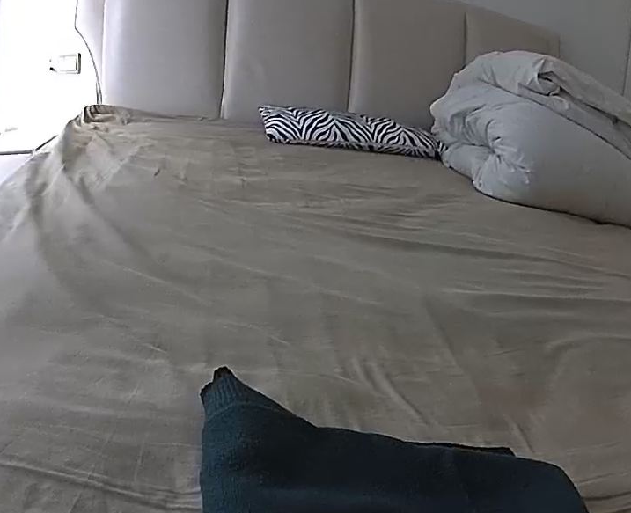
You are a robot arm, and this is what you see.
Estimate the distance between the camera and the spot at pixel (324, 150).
The depth at the spot at pixel (324, 150) is 1.66 meters.

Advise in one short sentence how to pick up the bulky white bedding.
Grip a thick fold of the fabric firmly and lift slowly, since it is soft and bulky.

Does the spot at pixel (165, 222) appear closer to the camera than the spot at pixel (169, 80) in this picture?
Yes

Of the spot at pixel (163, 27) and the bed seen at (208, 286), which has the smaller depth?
Of the spot at pixel (163, 27) and the bed seen at (208, 286), the camera is closer to the bed seen at (208, 286).

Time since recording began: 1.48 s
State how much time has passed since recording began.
1.48 seconds

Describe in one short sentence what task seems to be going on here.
Someone or a robot seems to be folding or laying out a dark garment on a bed.

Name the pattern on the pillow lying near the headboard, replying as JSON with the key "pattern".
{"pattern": "zebra stripes"}

